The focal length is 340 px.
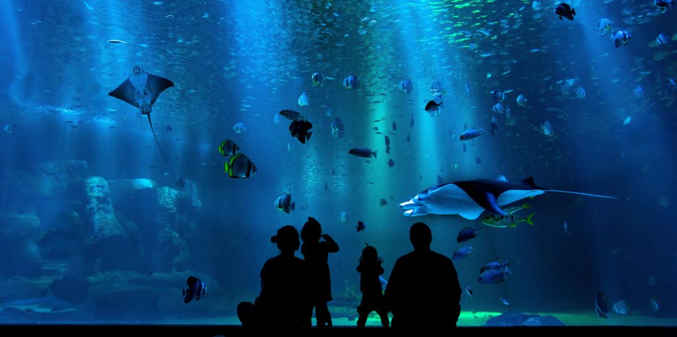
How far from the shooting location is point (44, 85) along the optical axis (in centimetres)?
1823

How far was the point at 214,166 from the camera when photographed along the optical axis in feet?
93.0

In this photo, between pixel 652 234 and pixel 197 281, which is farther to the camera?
pixel 652 234

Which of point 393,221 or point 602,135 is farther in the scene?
point 393,221

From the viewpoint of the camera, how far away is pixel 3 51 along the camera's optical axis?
602 inches

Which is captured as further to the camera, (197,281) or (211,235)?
(211,235)

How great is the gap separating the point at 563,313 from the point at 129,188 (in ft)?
95.0

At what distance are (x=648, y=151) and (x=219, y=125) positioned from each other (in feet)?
83.8

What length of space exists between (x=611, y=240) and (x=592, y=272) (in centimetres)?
218

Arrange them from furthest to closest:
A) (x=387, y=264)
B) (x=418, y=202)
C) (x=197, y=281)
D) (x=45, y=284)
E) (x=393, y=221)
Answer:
(x=393, y=221) > (x=387, y=264) > (x=45, y=284) > (x=197, y=281) > (x=418, y=202)

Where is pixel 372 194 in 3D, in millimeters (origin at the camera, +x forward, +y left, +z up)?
(39656, -3997, -3066)

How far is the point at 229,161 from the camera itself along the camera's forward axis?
5535mm

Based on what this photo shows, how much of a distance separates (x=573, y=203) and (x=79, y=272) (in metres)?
29.0

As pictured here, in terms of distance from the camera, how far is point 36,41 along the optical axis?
14.0m

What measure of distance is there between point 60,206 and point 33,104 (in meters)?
6.62

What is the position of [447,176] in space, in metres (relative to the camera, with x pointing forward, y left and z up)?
(29.11, -9.37, -0.71)

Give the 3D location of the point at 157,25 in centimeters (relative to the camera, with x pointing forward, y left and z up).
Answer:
(1233, 660, 522)

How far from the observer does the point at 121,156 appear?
97.1 ft

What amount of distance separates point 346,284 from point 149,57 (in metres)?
20.9

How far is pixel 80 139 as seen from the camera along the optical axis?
24.9 m

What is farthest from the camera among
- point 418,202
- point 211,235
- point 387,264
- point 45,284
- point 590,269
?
point 387,264

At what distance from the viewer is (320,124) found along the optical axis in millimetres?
20438

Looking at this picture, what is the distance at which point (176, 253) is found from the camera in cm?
2292
